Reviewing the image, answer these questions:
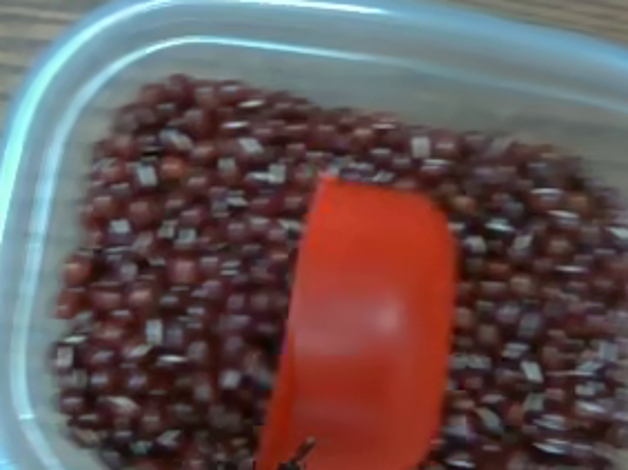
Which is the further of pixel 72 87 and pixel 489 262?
pixel 489 262

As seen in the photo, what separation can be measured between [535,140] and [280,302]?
0.072 meters

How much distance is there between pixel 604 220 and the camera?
0.584ft

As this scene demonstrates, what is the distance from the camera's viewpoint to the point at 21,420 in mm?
131

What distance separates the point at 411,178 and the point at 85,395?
0.088 m

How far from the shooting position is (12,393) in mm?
131

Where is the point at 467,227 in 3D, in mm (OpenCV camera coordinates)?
(36, -2, 173)

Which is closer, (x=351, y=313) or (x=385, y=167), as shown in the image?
(x=351, y=313)

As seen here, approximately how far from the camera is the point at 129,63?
143mm

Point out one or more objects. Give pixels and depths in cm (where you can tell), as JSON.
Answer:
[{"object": "clear plastic tub", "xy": [3, 304]}, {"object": "red scoop", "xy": [356, 333], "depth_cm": 12.9}]

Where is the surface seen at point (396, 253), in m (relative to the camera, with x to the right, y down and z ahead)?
(0.015, 0.004, 0.138)

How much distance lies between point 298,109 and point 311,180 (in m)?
0.017

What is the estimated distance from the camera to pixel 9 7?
21.2 cm

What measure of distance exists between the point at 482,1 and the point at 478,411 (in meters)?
0.128

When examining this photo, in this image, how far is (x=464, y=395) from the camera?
16.8 centimetres

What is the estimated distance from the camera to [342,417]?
0.129 metres

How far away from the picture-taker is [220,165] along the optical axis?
0.163 metres
